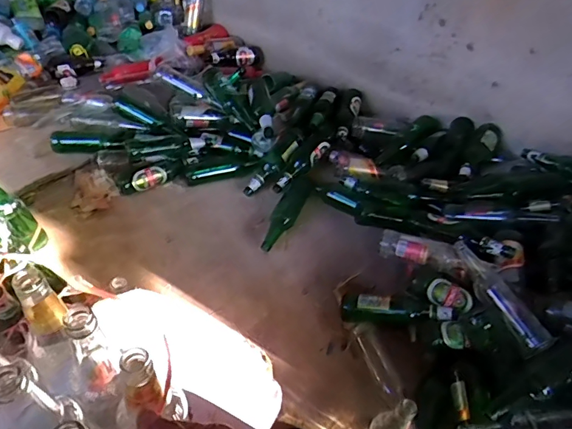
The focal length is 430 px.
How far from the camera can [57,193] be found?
116.4 centimetres

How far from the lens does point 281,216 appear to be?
110.3cm

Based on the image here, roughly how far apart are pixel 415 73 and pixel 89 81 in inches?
41.36

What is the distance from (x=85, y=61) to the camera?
1.486 m

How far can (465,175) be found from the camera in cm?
103.9

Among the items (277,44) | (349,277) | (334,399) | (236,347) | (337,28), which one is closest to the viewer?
(236,347)

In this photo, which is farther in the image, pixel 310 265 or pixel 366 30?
pixel 366 30

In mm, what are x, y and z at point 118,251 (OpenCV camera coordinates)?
(-411, 90, 1054)

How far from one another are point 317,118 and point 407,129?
0.257 m

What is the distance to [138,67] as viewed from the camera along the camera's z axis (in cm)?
144.3

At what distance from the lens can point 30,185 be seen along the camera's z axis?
3.767ft

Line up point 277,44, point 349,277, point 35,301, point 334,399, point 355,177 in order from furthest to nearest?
point 277,44 > point 355,177 > point 349,277 > point 334,399 > point 35,301

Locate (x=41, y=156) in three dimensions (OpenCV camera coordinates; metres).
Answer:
(-0.675, -0.160, 1.189)

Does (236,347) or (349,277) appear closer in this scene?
(236,347)

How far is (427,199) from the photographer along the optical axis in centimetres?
111.3

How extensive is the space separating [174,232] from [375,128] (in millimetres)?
631

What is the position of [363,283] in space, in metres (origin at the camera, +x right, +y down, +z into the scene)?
(0.188, 0.168, 1.048)

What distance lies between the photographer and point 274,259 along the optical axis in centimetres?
106.8

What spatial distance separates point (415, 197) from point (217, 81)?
0.644m

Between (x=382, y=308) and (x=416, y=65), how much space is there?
69.5 centimetres

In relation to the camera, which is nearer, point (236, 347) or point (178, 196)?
point (236, 347)

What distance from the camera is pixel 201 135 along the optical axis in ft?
4.146

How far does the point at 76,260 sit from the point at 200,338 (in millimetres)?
539
